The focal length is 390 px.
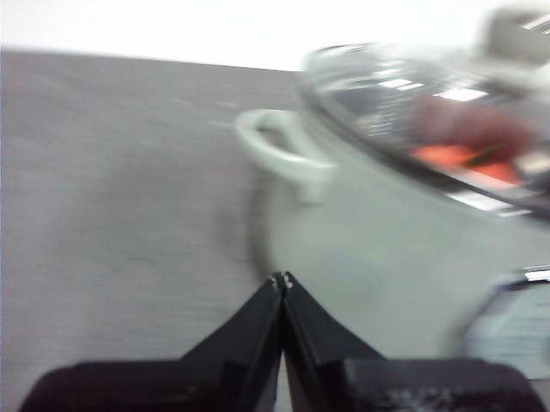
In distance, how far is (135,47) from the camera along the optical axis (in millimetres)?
690

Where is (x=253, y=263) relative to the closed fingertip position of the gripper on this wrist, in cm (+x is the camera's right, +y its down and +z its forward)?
(-2.2, 1.8, 17.4)

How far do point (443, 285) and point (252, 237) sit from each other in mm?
177

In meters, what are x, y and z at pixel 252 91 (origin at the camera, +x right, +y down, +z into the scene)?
(-0.047, -0.185, 0.627)

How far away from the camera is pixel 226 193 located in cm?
37.9

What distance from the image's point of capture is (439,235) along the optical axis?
176 millimetres

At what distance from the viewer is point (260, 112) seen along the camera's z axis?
0.241 meters

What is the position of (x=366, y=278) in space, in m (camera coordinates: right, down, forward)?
(0.045, 0.038, 0.206)

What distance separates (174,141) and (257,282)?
23.4cm

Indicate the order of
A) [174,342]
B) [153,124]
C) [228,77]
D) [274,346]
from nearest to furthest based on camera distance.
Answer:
1. [274,346]
2. [174,342]
3. [153,124]
4. [228,77]

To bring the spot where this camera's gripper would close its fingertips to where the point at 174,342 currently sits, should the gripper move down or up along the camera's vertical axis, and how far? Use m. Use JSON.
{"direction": "down", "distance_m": 0.057}

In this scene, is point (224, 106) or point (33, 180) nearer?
point (33, 180)

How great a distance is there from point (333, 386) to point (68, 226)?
1.000ft

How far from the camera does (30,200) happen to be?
328 millimetres

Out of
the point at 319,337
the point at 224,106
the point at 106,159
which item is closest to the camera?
the point at 319,337

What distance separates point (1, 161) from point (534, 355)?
45.1cm

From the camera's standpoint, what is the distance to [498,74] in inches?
8.50

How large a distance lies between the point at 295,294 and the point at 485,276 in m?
0.115

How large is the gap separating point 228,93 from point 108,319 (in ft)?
1.430

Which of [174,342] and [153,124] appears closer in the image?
[174,342]

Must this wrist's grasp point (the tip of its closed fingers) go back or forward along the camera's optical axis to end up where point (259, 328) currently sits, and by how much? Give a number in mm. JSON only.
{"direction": "back", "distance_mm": 40}

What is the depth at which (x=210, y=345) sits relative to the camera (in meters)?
0.085

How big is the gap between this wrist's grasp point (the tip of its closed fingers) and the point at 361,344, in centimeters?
5.1

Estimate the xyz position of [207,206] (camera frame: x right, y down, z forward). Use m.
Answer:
(-0.068, 0.000, 0.358)

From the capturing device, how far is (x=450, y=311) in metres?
0.195

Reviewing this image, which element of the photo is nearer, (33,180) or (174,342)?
(174,342)

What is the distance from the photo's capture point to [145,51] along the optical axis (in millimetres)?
697
